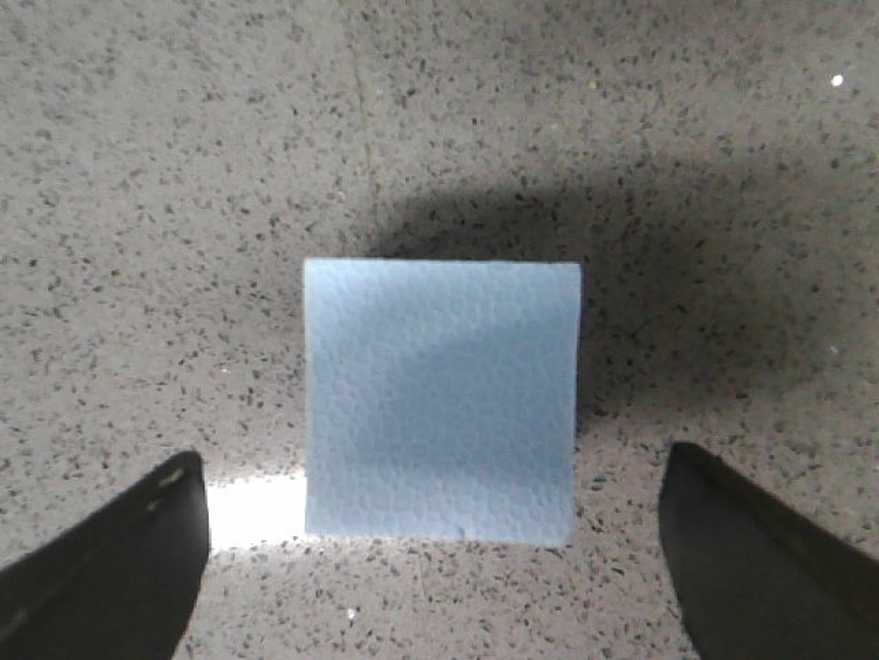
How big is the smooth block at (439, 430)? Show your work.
Physical size ≈ 6.0 cm
Opposite edges: (437, 538), (443, 262)
Apparent size = √((443 − 437)² + (538 − 262)²) = 276 px
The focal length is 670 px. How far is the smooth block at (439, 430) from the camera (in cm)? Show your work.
Distance from the camera = focal length × physical size / apparent size = 670 × 6.0 / 276 = 14.6 cm
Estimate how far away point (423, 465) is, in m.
0.147
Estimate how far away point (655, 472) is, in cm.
20.3
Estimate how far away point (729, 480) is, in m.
0.100
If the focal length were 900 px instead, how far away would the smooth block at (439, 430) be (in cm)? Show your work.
Distance from the camera = focal length × physical size / apparent size = 900 × 6.0 / 276 = 19.6 cm
